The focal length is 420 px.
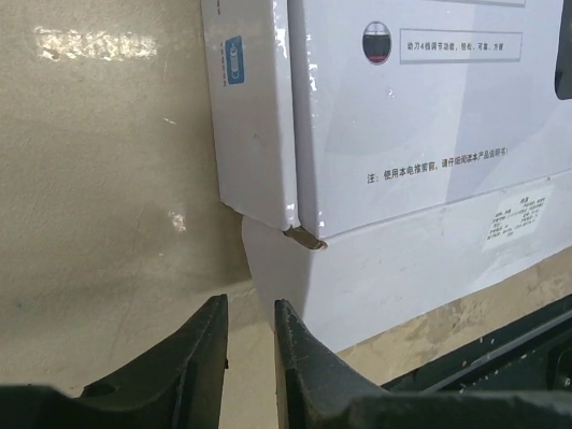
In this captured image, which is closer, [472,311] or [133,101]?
[133,101]

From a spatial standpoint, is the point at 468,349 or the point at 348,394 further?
the point at 468,349

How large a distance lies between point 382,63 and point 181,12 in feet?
0.277

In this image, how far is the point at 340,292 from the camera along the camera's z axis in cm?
15.7

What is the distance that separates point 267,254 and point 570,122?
17.2 cm

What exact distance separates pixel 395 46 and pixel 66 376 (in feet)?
0.614

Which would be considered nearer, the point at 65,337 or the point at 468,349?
the point at 65,337

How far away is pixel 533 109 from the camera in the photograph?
0.653ft

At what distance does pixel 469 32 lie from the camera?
171mm

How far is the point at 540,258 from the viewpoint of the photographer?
0.255 m

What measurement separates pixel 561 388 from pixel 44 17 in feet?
1.736

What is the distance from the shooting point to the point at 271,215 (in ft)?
0.493

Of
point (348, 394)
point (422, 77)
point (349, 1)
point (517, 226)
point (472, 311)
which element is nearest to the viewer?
point (348, 394)

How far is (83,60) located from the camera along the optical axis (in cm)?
15.5

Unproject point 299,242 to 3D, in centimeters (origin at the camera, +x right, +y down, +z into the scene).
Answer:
(0.4, 1.0, 14.4)

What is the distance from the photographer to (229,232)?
0.203 m

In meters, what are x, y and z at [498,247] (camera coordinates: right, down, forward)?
(0.108, 0.017, 0.216)

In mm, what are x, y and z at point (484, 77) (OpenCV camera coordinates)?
(82, -57, 178)

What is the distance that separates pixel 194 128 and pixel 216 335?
0.314 ft

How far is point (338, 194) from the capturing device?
14.2 cm

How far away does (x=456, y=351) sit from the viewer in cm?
33.4

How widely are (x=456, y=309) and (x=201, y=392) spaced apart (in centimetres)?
27.0

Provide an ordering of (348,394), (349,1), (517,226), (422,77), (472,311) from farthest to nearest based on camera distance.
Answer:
(472,311) > (517,226) > (422,77) > (349,1) > (348,394)
